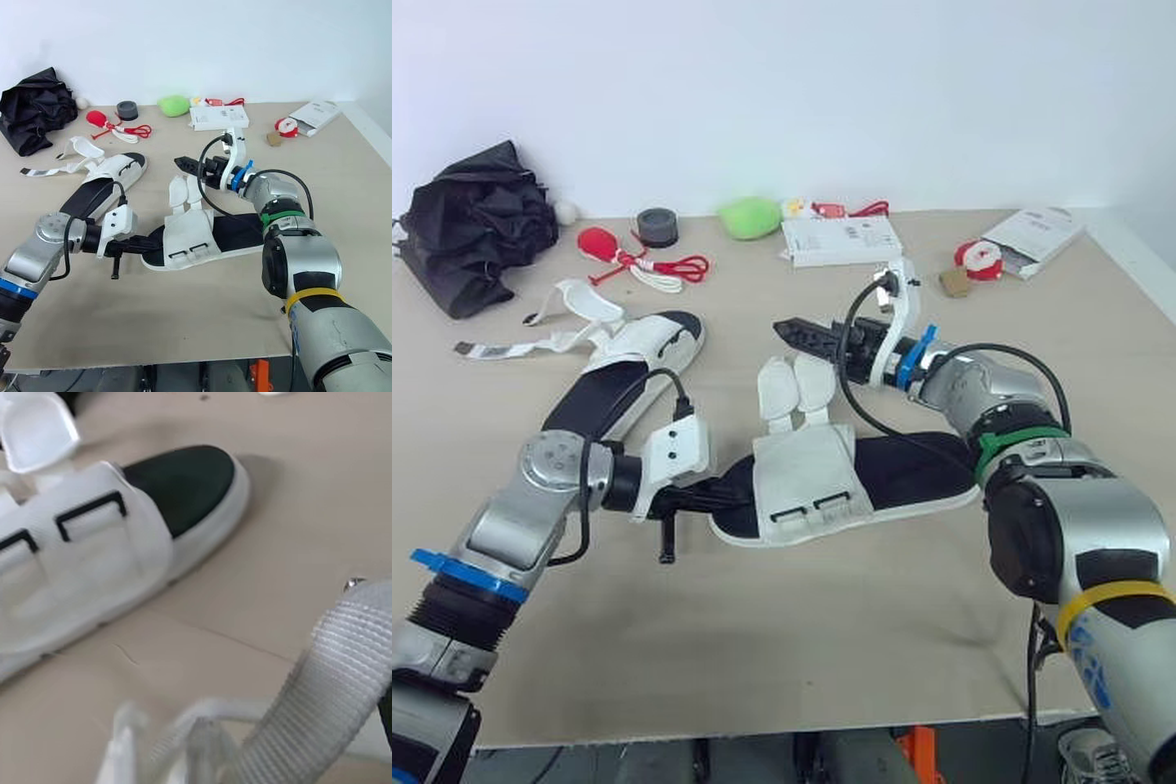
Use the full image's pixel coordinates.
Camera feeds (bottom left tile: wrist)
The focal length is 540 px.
[request] Looking at this photo, what's the depth of the grey webbing strap at (x=349, y=639)?
(A) 8 centimetres (B) 4 centimetres
[reply] A
[request] Estimate depth: the spot at pixel (x=204, y=392).
(A) 12 centimetres (B) 22 centimetres (C) 41 centimetres
[reply] C
[request] checking depth order, the spot at pixel (x=230, y=639) or the spot at pixel (x=199, y=424) nearer the camera?
(A) the spot at pixel (x=199, y=424) (B) the spot at pixel (x=230, y=639)
[reply] B
[request] I want to know how far the spot at pixel (x=313, y=683) is from the camera.
(A) 8 centimetres (B) 36 centimetres (C) 4 centimetres (D) 17 centimetres
[reply] A
[request] Let me know the depth of the spot at pixel (x=151, y=464).
(A) 31 centimetres (B) 45 centimetres (C) 65 centimetres
[reply] A
[request] Give the 3D distance separating the spot at pixel (x=151, y=464) and the grey webbing strap at (x=349, y=639).
(A) 13 centimetres (B) 24 centimetres
[reply] B
[request] Estimate how far from the lens the spot at pixel (x=122, y=532) is.
(A) 3 centimetres (B) 24 centimetres (C) 12 centimetres (D) 6 centimetres
[reply] B
